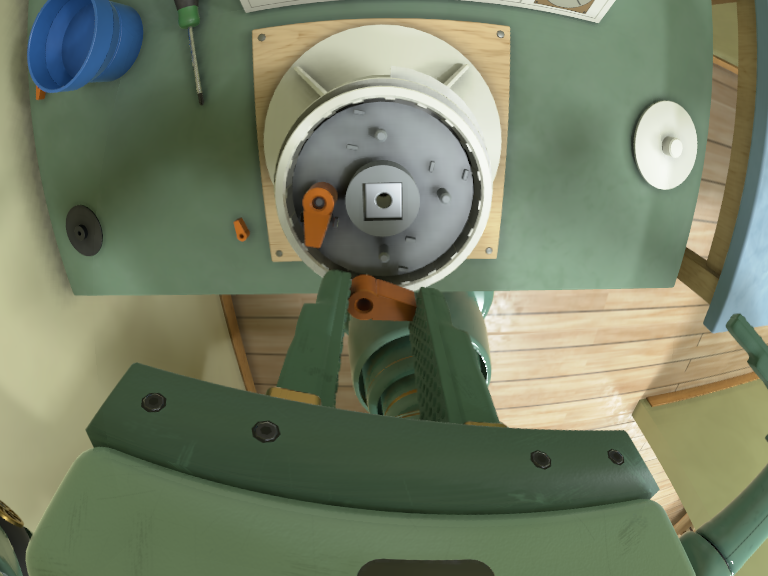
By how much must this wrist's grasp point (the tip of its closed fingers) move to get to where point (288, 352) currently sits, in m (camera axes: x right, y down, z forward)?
(-0.024, 0.012, -0.058)

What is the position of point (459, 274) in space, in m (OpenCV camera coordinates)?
(0.100, -0.018, 0.485)

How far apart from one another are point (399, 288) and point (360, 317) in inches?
0.83

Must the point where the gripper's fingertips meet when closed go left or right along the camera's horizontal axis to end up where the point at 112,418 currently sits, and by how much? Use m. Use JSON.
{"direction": "left", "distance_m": 0.044}

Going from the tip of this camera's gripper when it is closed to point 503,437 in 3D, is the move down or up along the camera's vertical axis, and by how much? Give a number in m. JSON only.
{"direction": "down", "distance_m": 0.024}

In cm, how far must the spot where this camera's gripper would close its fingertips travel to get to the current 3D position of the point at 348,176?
6.0

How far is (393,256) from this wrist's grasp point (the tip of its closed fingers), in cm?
3.9

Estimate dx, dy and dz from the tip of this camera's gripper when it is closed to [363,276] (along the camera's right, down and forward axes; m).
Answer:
(-0.007, -0.010, 0.001)

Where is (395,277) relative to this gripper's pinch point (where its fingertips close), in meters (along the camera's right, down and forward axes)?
(0.007, -0.010, 0.039)

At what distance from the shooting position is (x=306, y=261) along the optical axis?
0.177 meters

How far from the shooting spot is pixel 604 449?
65 millimetres

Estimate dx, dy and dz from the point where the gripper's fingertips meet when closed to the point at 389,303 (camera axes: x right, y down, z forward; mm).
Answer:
(3, 1, -7)

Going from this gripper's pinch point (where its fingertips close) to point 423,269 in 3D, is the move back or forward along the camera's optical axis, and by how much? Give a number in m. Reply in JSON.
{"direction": "forward", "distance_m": 0.037}

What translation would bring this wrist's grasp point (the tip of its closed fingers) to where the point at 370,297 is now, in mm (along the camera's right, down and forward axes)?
(-4, -1, -8)

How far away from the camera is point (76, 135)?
37.4 centimetres

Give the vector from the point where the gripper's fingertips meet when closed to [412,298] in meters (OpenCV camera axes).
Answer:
(0.013, -0.001, -0.001)

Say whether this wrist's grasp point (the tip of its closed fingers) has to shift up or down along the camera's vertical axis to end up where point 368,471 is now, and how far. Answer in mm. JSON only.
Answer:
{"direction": "down", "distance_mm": 24}

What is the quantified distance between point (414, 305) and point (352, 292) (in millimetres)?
25

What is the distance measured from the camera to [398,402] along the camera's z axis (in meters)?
0.666

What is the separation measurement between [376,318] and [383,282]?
1.6 centimetres
